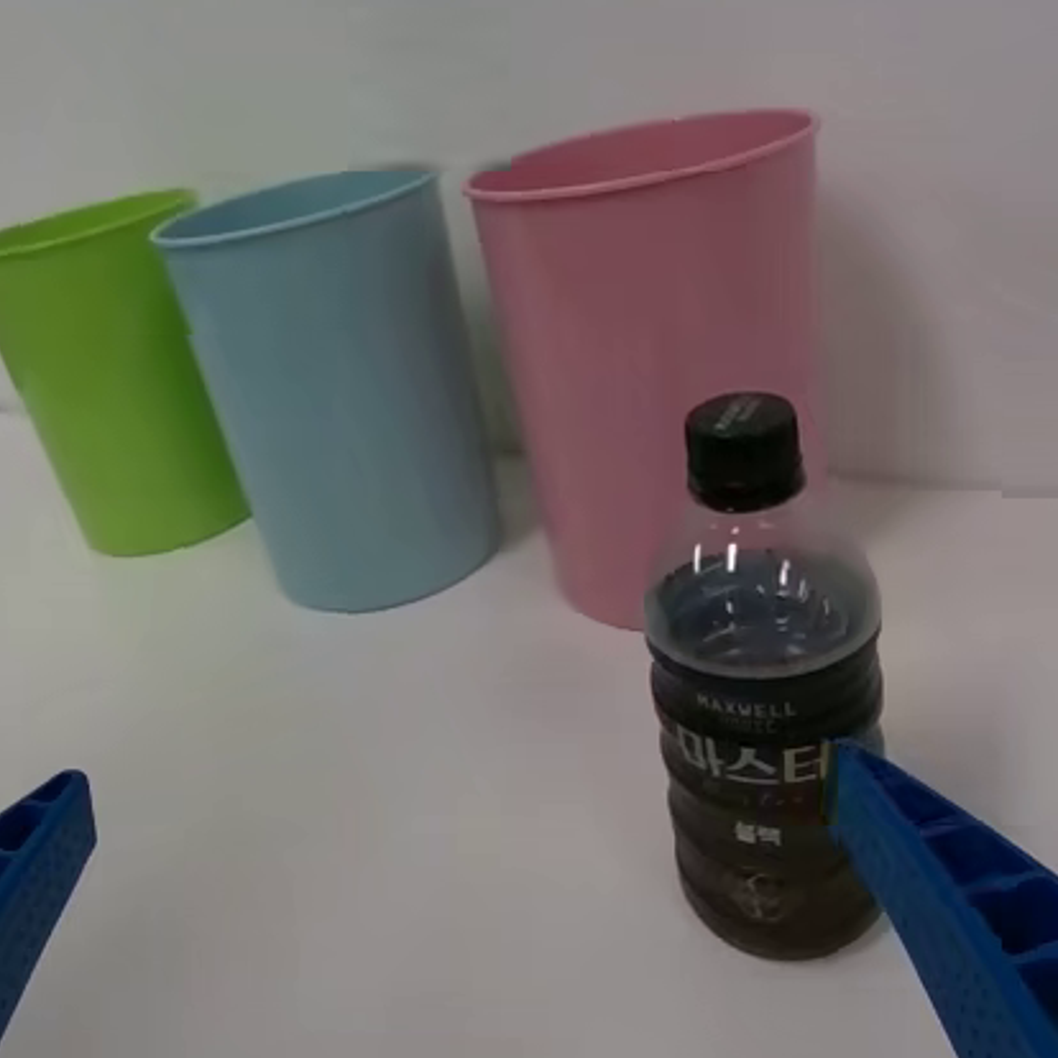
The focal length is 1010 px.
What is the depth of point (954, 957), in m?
0.105
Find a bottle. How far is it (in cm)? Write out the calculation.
Pixel: (762, 683)
Opposite edges: (650, 681), (880, 673)
Apparent size = sqrt((880 - 650)**2 + (681 - 673)**2) = 230 px
Actual size ~ 6.5 cm
Depth = focal length * actual size / apparent size = 1010 * 6.5 / 230 = 28.5 cm
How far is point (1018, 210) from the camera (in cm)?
48.2
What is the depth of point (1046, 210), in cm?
47.5
